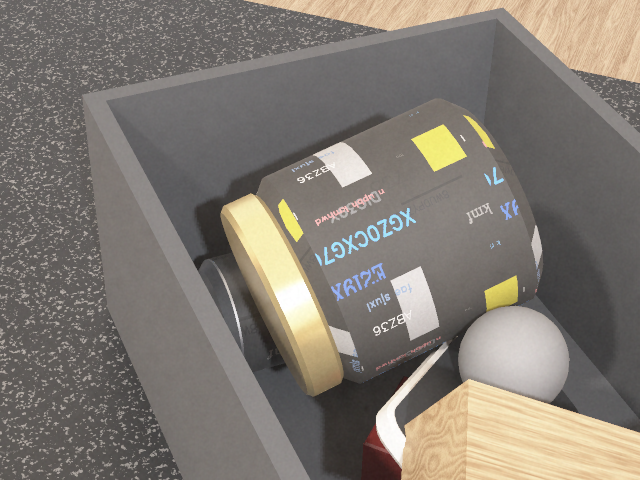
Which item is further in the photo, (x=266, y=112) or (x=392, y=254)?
(x=266, y=112)

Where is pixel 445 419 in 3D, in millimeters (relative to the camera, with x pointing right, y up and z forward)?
(38, -55, 382)

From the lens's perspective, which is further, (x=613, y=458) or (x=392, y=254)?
(x=392, y=254)

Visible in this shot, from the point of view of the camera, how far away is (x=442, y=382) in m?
0.447

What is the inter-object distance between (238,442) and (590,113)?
21.6 cm

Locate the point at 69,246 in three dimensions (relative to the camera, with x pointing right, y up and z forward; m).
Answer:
(-0.126, -0.003, 0.627)

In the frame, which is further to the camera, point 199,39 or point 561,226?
point 199,39

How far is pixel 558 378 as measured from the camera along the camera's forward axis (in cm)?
44.1

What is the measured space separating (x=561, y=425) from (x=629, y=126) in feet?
0.550

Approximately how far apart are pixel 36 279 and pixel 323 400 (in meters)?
0.161

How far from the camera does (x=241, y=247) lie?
0.450m

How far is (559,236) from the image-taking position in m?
0.566

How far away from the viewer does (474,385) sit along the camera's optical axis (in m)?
0.376

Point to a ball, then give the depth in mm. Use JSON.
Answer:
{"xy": [515, 353], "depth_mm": 435}

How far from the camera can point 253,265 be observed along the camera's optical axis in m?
0.437

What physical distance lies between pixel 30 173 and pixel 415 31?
9.28 inches

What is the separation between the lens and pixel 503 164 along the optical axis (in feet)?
1.457

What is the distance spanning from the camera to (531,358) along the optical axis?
0.435 m
